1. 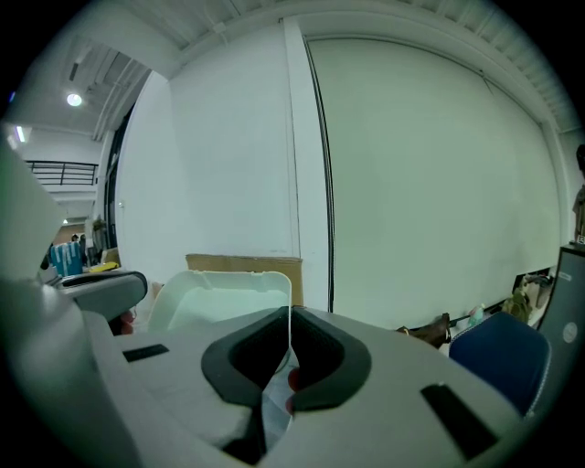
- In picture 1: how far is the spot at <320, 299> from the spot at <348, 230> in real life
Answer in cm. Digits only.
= 34.0
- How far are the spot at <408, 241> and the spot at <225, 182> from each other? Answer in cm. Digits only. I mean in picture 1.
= 89.6
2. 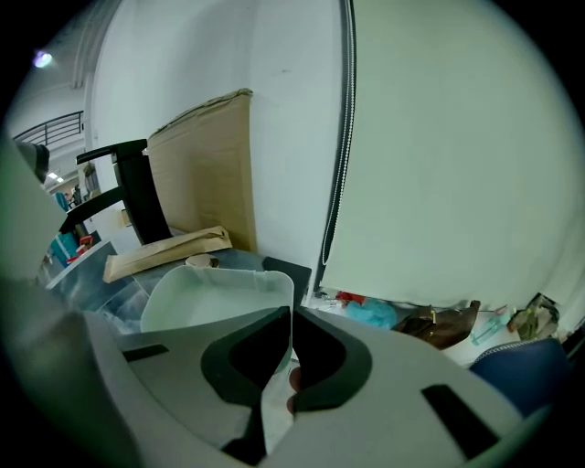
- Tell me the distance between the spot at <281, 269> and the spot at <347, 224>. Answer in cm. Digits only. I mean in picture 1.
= 37.6
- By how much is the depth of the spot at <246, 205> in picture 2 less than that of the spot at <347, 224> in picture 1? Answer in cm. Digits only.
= 44.5
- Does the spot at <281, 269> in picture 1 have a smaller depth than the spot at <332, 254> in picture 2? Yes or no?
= no
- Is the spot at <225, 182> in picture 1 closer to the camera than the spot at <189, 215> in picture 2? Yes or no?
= no
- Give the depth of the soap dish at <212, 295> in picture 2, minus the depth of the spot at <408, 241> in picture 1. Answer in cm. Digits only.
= -42.2
